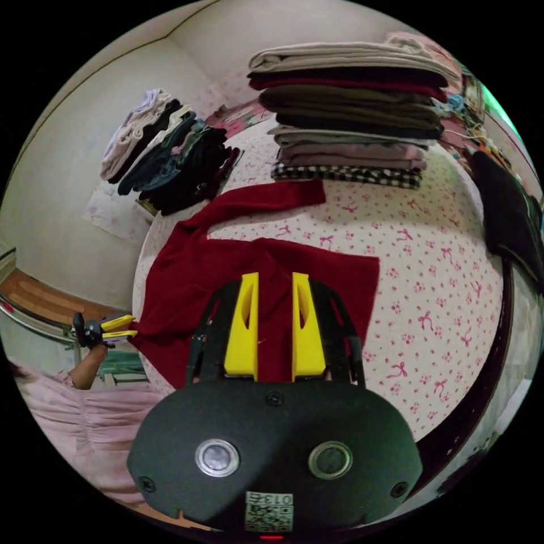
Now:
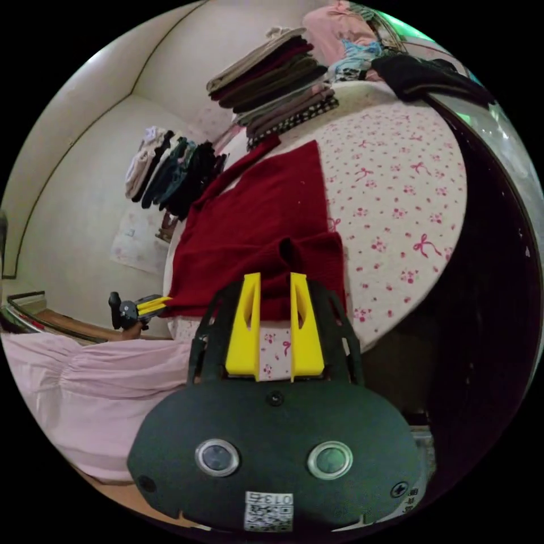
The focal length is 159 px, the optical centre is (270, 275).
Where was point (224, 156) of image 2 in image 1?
[236, 152]
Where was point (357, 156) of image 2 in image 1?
[406, 338]
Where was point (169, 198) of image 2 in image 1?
[153, 189]
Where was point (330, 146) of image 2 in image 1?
[389, 288]
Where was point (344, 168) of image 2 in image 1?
[385, 348]
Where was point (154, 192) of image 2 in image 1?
[135, 181]
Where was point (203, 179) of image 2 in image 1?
[201, 185]
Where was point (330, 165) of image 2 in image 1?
[374, 329]
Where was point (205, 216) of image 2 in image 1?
[193, 255]
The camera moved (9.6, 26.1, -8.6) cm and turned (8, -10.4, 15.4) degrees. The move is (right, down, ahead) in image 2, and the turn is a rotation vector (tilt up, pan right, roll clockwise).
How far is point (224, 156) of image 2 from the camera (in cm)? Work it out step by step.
Match in image 1: (236, 152)
Lens distortion: too large to triangulate
Estimated depth ≈ 68.9 cm
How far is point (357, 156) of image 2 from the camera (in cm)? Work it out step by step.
Match in image 1: (406, 338)
Lens distortion: too large to triangulate
Estimated depth ≈ 20.9 cm
